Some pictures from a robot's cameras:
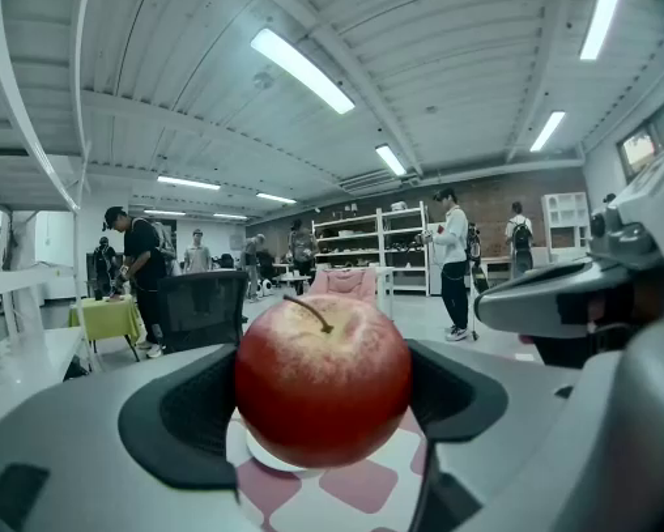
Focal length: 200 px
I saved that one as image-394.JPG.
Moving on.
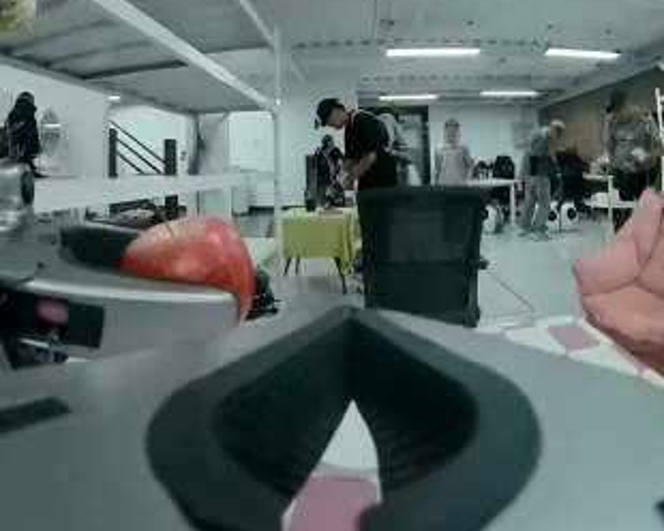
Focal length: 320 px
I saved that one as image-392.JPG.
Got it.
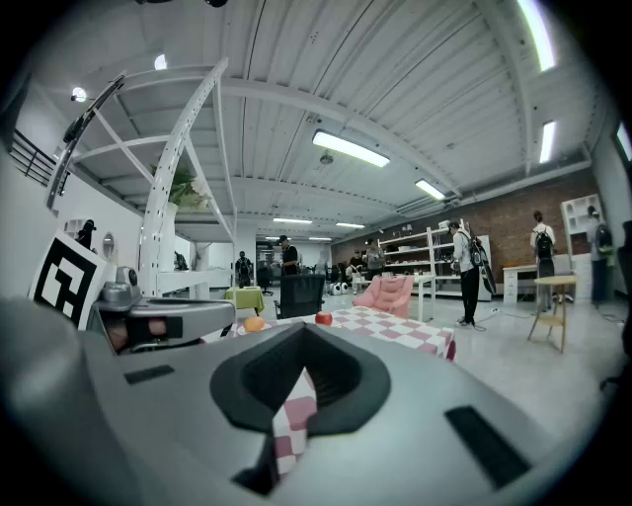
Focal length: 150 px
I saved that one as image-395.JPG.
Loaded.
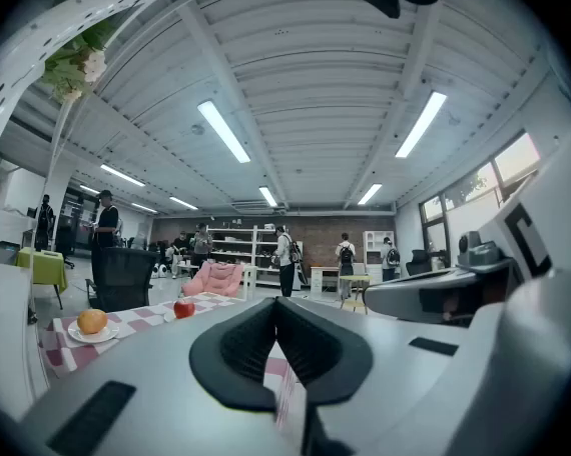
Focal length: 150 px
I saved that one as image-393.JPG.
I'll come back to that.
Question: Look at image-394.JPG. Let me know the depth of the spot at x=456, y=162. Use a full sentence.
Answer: The camera is separated from the spot at x=456, y=162 by 3.68 m.

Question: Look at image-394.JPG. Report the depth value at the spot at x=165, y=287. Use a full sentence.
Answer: The spot at x=165, y=287 appears at a camera distance of 0.75 m.

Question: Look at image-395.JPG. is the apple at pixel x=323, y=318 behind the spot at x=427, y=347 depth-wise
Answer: Yep.

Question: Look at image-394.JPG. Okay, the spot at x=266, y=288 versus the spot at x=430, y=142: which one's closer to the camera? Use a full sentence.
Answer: Between the spot at x=266, y=288 and the spot at x=430, y=142, the one that comes first in depth is the spot at x=430, y=142.

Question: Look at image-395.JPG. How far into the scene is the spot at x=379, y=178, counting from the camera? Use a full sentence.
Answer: The spot at x=379, y=178 sits 2.87 m from the camera.

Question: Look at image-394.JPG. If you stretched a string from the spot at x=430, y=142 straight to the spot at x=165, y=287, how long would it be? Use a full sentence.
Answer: The distance of the spot at x=430, y=142 from the spot at x=165, y=287 is about 4.08 m.

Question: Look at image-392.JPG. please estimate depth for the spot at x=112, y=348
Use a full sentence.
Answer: From the lens, the spot at x=112, y=348 is about 0.14 m away.

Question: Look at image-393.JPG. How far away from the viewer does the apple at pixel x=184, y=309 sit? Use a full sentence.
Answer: The range from the camera to the apple at pixel x=184, y=309 is 0.44 m.

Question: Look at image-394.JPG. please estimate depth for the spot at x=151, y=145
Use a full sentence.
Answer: The range from the camera to the spot at x=151, y=145 is 1.98 m.

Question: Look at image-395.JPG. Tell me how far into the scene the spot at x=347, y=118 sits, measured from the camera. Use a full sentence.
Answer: The camera is separated from the spot at x=347, y=118 by 1.33 m.

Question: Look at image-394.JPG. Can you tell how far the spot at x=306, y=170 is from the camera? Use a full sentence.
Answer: The range from the camera to the spot at x=306, y=170 is 3.65 m.

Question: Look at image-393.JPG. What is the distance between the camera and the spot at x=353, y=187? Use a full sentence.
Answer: The distance from the camera to the spot at x=353, y=187 comes out to 3.73 m.

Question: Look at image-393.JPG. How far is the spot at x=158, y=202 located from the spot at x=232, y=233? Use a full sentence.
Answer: The straight-line distance between the spot at x=158, y=202 and the spot at x=232, y=233 is 3.09 m.

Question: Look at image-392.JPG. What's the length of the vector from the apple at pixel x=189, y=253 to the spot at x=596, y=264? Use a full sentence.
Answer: The distance from the apple at pixel x=189, y=253 to the spot at x=596, y=264 is 1.63 m.

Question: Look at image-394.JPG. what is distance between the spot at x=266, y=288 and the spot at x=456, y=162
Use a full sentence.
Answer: The distance from the spot at x=266, y=288 to the spot at x=456, y=162 is 5.50 m.

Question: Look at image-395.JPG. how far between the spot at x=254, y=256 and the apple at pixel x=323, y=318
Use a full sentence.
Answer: The actual distance between the spot at x=254, y=256 and the apple at pixel x=323, y=318 is close to 4.60 m.

